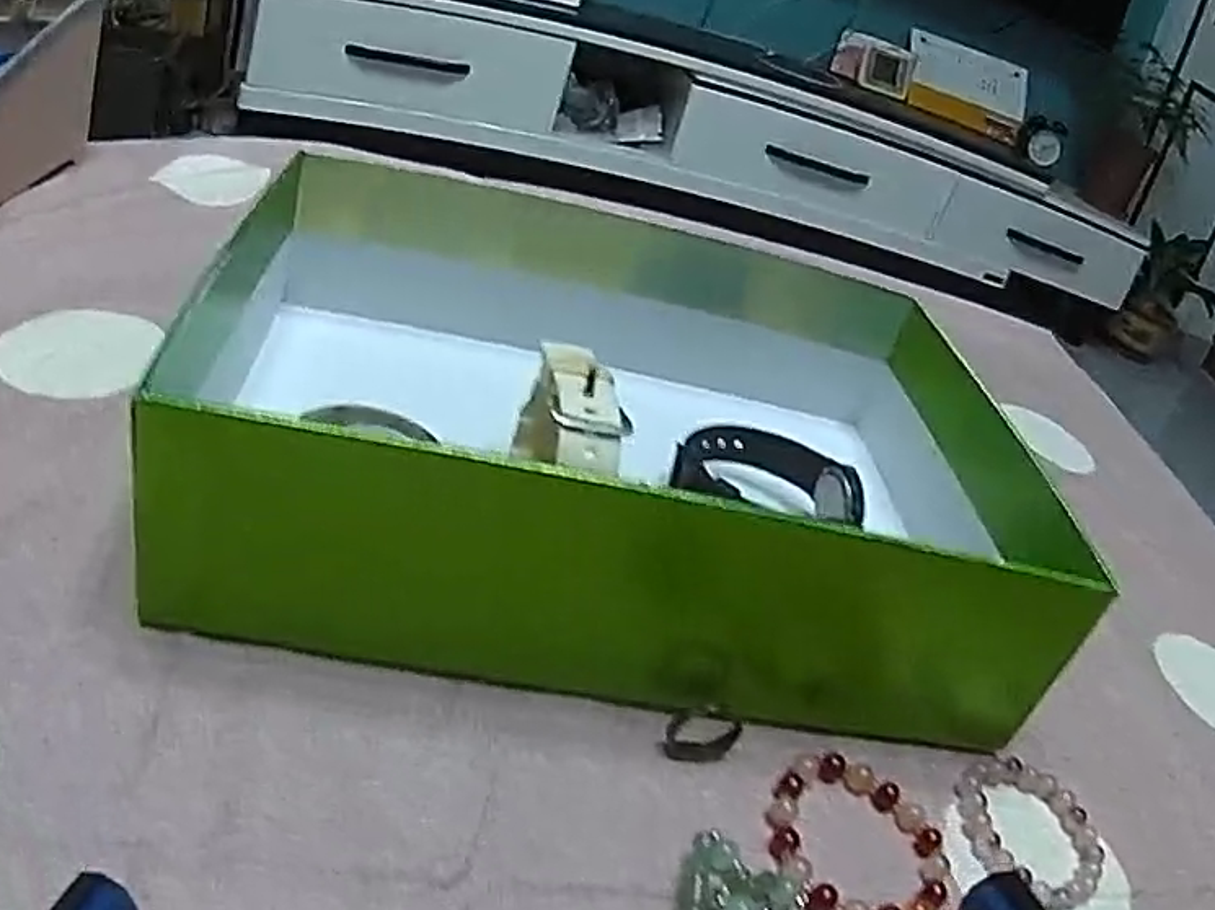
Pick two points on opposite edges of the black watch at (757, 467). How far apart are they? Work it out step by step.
Actual size ~ 7.3 cm
Edges: (678, 450), (863, 490)
Size in the image = sqrt((863 - 678)**2 + (490 - 450)**2) = 189 px
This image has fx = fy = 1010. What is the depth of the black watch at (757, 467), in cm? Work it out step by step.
Depth = focal length * actual size / size in the image = 1010 * 7.3 / 189 = 39.0 cm
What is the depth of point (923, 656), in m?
0.28
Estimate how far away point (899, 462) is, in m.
0.41
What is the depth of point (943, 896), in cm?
25.2
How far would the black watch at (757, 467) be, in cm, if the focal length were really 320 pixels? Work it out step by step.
Depth = focal length * actual size / size in the image = 320 * 7.3 / 189 = 12.4 cm
